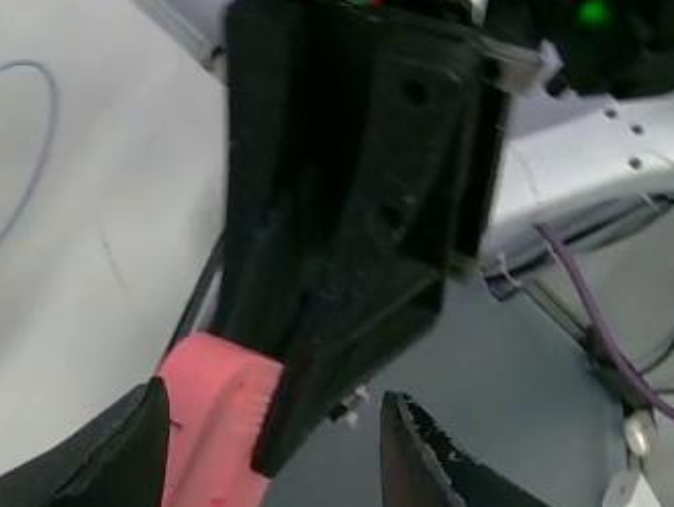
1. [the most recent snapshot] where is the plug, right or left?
Left.
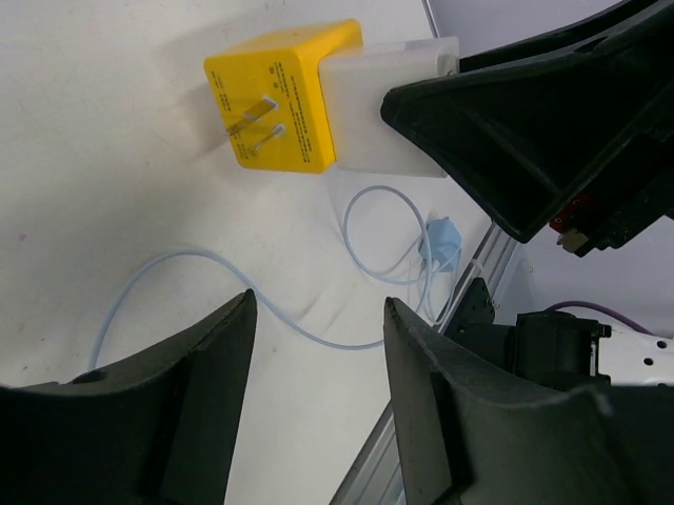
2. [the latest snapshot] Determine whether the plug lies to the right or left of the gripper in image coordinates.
Right.
